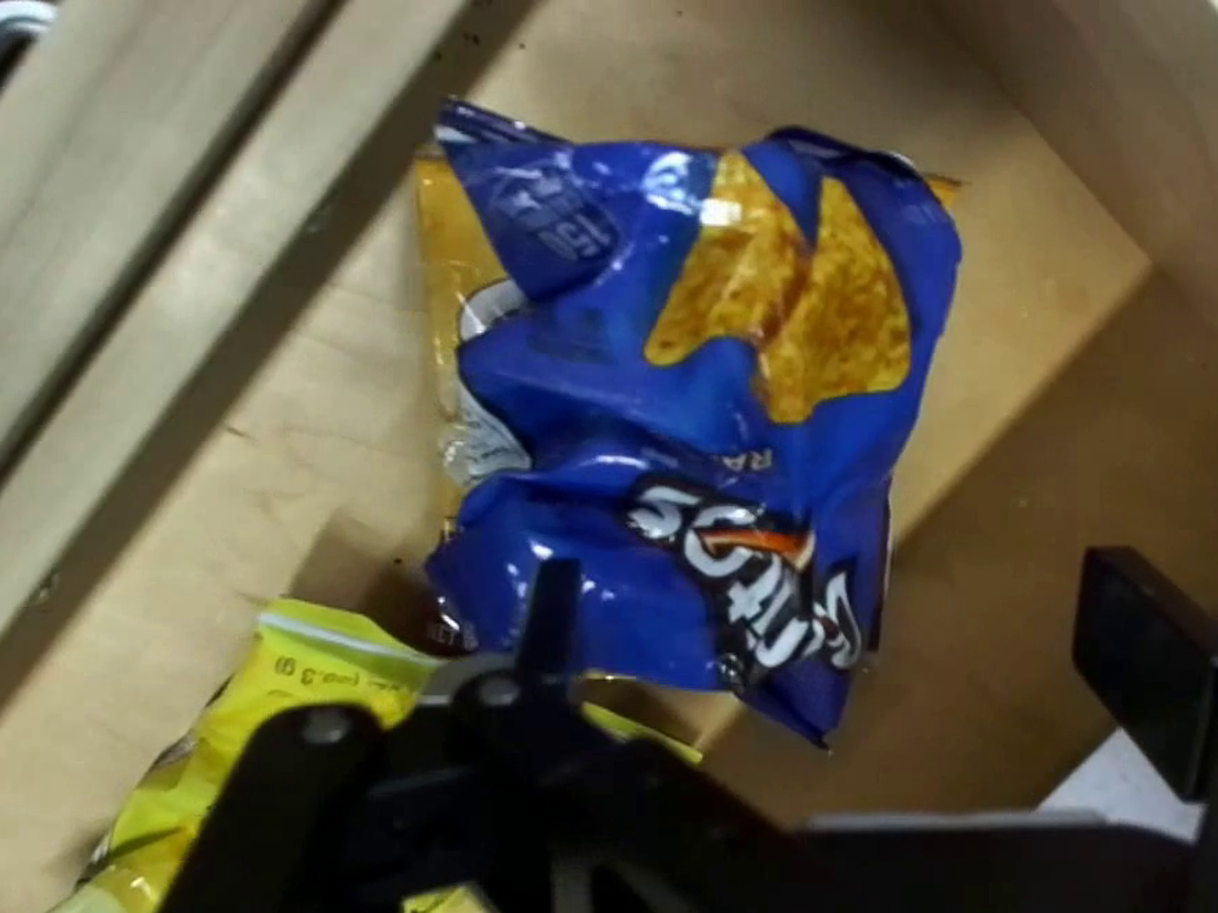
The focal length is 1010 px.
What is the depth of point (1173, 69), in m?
0.163
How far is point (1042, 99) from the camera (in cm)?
21.8
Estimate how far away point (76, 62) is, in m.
0.124
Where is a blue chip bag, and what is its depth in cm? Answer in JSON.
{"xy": [704, 402], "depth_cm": 18.2}
